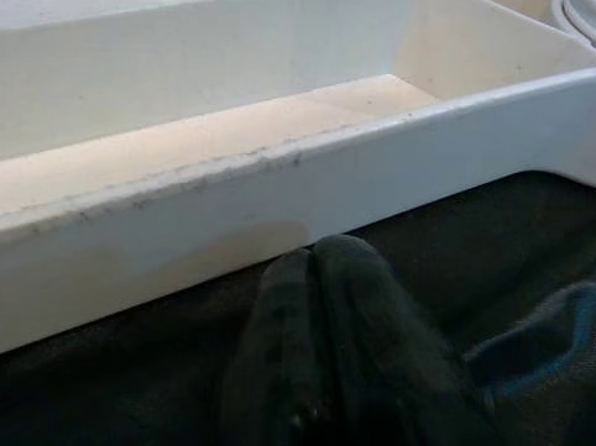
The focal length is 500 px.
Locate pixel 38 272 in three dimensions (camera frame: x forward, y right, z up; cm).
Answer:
(7.3, -3.8, -0.7)

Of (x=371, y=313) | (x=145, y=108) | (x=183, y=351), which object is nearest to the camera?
(x=371, y=313)

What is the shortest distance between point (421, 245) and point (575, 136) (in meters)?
0.055

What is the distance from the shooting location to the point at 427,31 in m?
0.164

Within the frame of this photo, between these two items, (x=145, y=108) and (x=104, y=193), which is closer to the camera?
(x=104, y=193)

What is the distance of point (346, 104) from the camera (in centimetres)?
15.9

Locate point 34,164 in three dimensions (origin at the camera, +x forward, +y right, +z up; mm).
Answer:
(122, -66, 15)

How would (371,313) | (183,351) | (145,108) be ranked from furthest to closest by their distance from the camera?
(145,108) → (183,351) → (371,313)

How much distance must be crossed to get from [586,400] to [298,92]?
0.367ft

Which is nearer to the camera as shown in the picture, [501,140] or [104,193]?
[104,193]

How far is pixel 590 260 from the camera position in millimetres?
135

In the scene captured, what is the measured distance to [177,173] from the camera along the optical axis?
0.237 ft

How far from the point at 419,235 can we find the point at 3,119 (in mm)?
105

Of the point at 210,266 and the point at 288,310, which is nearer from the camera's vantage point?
the point at 288,310

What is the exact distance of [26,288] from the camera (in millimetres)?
75

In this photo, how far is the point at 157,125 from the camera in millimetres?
139

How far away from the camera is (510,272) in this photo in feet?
0.420

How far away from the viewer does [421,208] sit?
5.29 inches

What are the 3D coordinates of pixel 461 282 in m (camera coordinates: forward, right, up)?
(0.122, 0.039, -0.014)

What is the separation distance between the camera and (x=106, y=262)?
0.080 meters

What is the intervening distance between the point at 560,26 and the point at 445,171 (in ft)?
0.192

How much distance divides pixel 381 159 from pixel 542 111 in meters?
0.049
